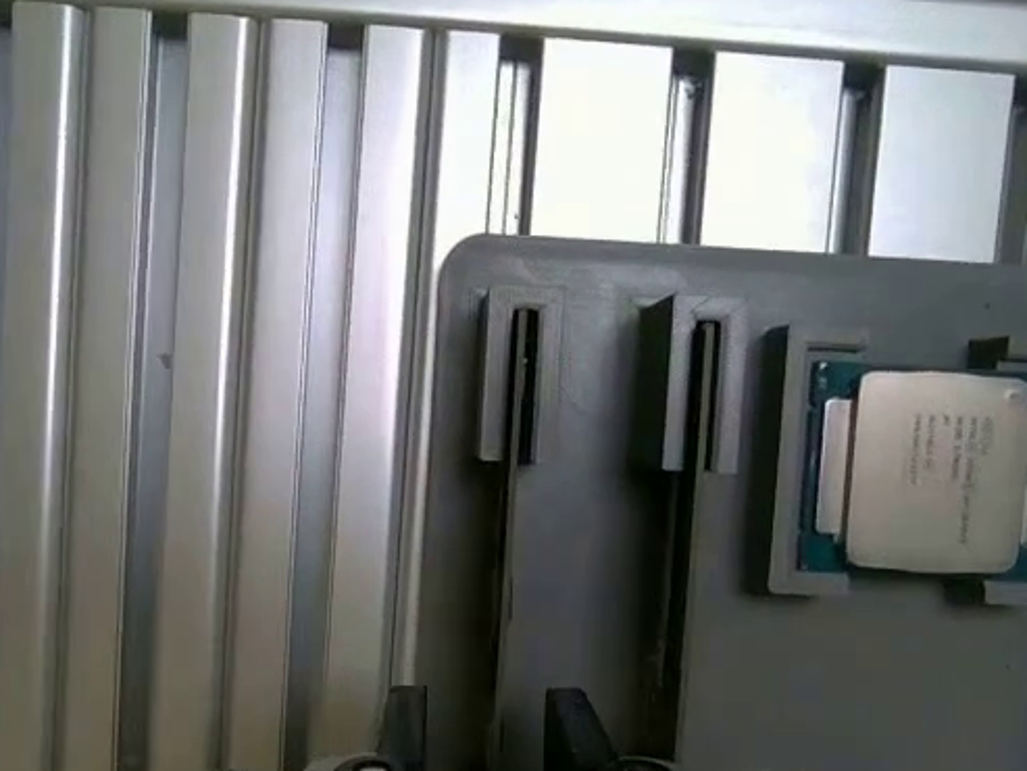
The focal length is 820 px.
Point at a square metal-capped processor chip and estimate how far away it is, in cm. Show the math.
Pixel: (938, 463)
Endpoints: (931, 571), (946, 374)
Size in pixels = √((946 − 931)² + (571 − 374)²) = 198 px
Physical size ≈ 4.2 cm
Distance = focal length × physical size ÷ size in pixels = 820 × 4.2 ÷ 198 = 17.4 cm
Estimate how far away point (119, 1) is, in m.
0.186
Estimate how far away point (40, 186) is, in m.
0.188
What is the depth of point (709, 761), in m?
0.187
